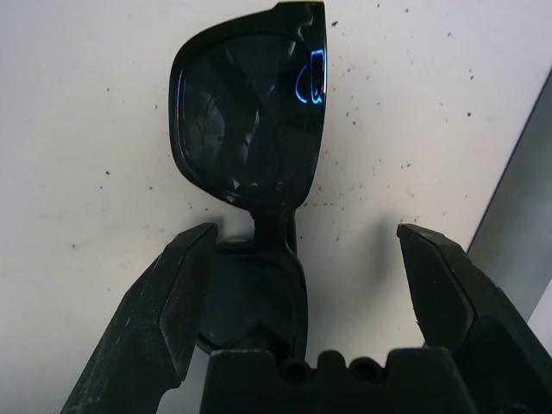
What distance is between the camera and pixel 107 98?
112 mm

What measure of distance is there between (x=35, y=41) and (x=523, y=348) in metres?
0.15

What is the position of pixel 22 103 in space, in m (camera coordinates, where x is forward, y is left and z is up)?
(0.108, 0.081, 0.033)

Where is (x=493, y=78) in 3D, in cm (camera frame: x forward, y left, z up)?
(13.2, -8.6, 5.0)

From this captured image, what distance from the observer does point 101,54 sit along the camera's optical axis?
0.11 m

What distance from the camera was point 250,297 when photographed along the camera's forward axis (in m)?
0.14

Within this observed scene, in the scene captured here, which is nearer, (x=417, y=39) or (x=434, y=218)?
(x=417, y=39)

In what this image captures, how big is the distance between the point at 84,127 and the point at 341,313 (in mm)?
131

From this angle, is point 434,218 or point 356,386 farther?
point 434,218

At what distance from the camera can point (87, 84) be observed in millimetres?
109

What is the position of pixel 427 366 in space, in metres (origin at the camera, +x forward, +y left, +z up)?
(0.061, -0.028, -0.029)

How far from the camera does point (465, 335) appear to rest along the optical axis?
0.257 feet

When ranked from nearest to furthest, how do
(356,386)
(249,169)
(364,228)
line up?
1. (356,386)
2. (249,169)
3. (364,228)

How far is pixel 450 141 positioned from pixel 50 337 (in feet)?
0.60

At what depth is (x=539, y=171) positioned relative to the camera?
13.5cm

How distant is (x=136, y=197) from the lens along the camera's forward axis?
0.12m

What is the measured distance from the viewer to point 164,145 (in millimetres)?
120

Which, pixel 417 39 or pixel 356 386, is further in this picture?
pixel 417 39

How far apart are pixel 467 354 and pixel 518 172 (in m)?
0.10

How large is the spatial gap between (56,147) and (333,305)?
12.8 cm

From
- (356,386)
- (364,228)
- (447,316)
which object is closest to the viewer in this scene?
(356,386)

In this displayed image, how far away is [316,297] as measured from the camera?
0.15 metres

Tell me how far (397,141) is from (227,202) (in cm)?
7.1
